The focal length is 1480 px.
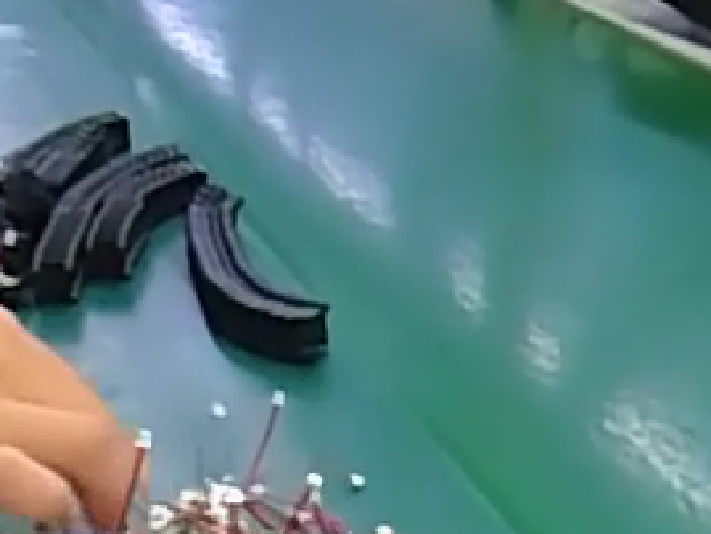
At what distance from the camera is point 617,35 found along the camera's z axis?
1285 mm

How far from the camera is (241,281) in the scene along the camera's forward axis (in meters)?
0.682

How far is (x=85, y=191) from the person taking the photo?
2.555 feet

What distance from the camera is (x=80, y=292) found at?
27.64 inches

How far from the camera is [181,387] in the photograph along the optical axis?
27.61 inches

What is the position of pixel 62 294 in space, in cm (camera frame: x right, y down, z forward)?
(-14.1, 1.3, 70.0)

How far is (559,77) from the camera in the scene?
4.573ft

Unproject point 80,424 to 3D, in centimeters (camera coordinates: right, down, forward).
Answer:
(-8.8, 5.0, 46.5)

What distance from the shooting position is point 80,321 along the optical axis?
0.699 metres

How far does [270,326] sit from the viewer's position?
2.123 feet

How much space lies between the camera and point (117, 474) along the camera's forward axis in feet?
1.531

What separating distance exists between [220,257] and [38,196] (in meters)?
0.123

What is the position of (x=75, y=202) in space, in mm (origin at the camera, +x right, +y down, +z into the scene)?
(-148, -34, 770)
